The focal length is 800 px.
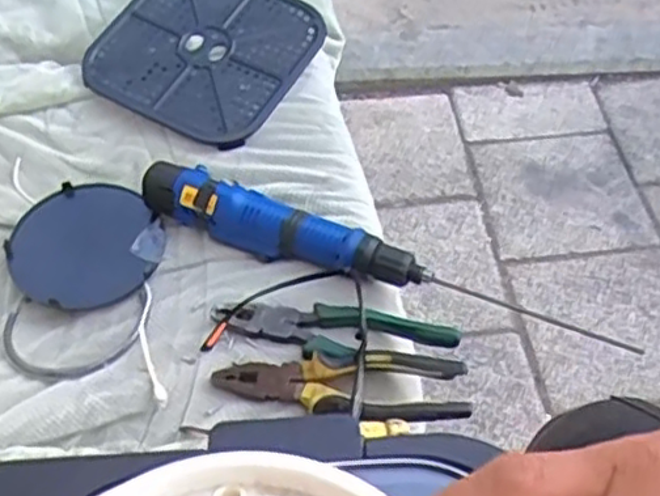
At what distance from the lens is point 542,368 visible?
1.059m

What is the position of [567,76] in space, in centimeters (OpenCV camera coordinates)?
(38.9, -28.1, 131.9)

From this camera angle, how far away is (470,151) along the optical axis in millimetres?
1272

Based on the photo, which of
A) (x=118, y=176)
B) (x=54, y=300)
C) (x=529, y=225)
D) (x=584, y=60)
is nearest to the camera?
(x=54, y=300)

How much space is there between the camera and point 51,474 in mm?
403

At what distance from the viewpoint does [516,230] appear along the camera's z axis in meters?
1.185

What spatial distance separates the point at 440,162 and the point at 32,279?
0.714 m

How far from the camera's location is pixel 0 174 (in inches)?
30.63

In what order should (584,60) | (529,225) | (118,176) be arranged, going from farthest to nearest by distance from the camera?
(584,60) > (529,225) > (118,176)

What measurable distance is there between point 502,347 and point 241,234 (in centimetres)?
48.8

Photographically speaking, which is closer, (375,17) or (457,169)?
(457,169)

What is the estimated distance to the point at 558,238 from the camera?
1.178 meters

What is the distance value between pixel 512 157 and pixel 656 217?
22.9cm

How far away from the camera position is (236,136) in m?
0.796

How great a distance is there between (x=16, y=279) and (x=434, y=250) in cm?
62.2

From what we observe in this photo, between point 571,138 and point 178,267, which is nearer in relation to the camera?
point 178,267

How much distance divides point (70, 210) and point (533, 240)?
2.245 ft

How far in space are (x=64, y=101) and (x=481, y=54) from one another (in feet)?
2.432

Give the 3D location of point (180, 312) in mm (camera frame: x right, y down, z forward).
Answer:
(-130, 56, 696)

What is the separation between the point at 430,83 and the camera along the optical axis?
1.316m

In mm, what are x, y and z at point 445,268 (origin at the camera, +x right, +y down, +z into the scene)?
(165, 30, 1154)

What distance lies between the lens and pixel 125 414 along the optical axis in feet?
2.056

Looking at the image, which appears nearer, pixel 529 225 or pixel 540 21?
pixel 529 225
